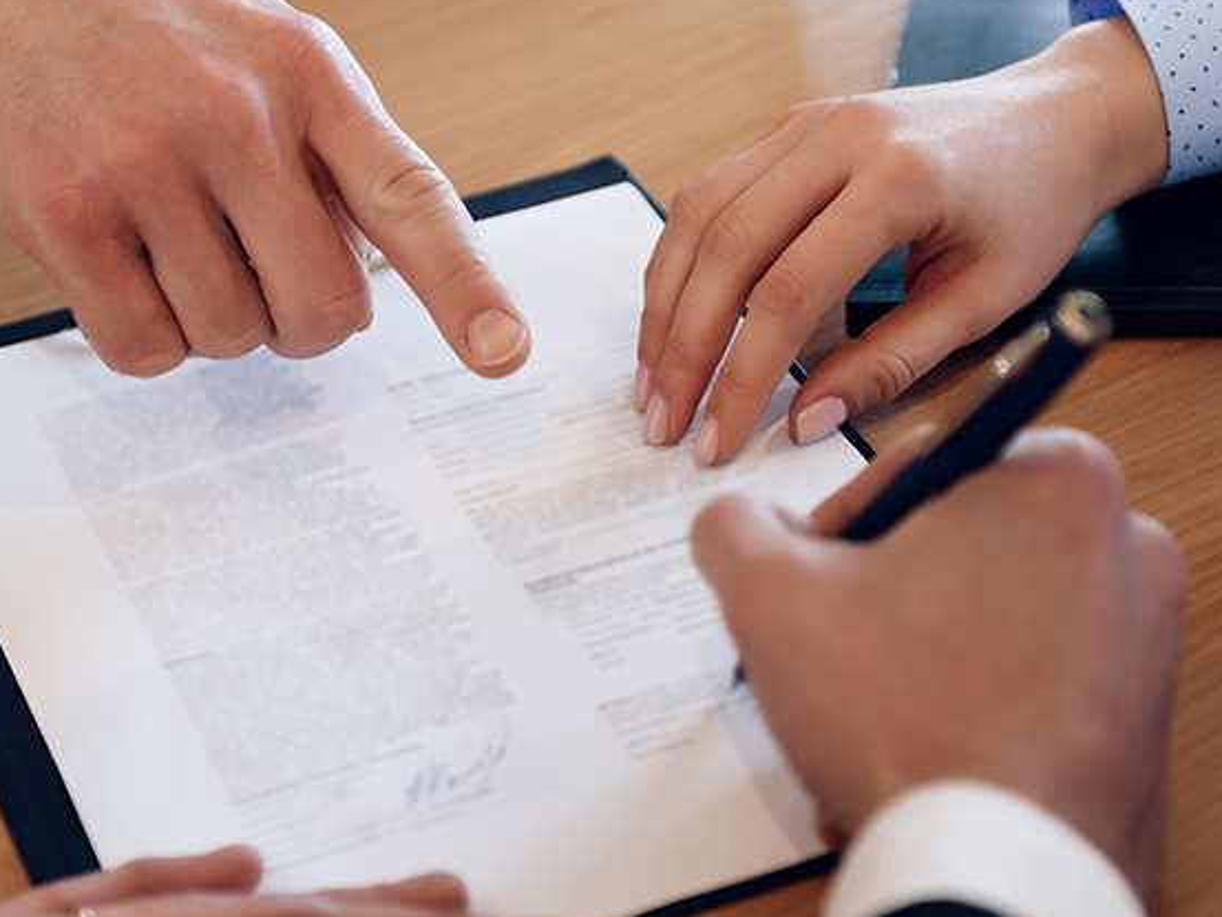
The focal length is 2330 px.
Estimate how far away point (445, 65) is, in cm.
83.8
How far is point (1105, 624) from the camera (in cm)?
50.7
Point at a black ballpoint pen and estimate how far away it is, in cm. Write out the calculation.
Pixel: (988, 412)
Opposite edges: (732, 672), (1099, 301)
Apparent size = √((1099 - 732)² + (672 - 301)²) = 522 px
True size ≈ 11.4 cm
Depth = focal length × true size / apparent size = 2330 × 11.4 / 522 = 50.9 cm
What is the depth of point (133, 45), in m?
0.67
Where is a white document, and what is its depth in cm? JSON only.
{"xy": [383, 595], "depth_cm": 59.7}
